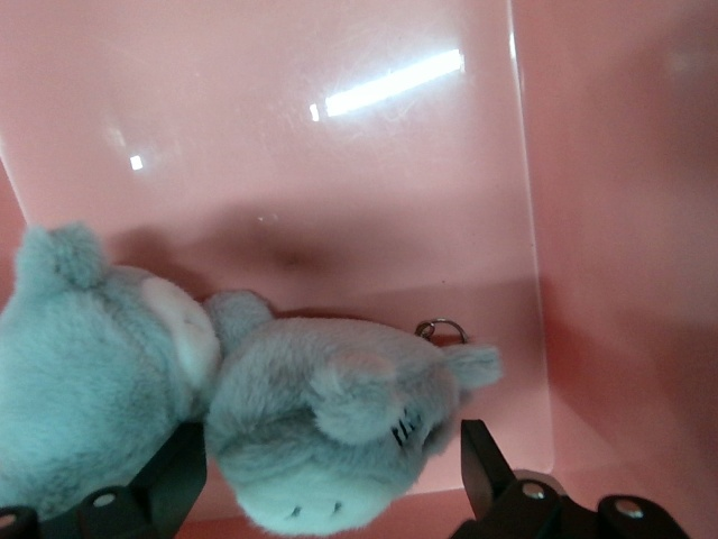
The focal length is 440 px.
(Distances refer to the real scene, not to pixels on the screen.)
spatial distance the spot at (655, 462) to the spot at (143, 519): 5.3in
viewer distance to the spot at (557, 255): 6.2in
the spot at (655, 462) depth from viewpoint: 4.8in
Euclidean the spot at (536, 250)–the spot at (447, 209): 1.6in
camera depth of the spot at (536, 250): 6.9in
nearest to cam (the spot at (606, 322)|the spot at (40, 60)): the spot at (606, 322)
spatial distance the spot at (40, 60) to the spot at (606, 322): 9.0in
the spot at (143, 519) depth: 3.7in
